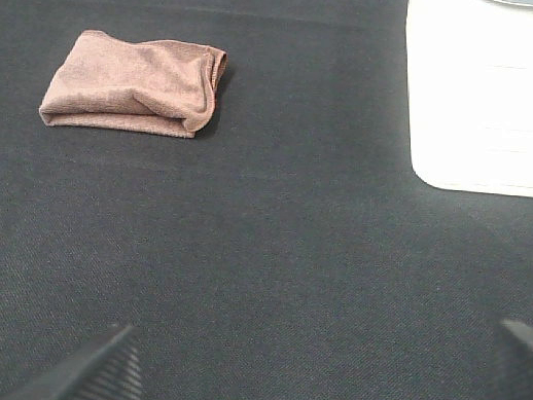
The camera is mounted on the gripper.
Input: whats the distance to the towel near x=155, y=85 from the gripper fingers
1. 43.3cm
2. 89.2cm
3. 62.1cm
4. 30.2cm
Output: 1.
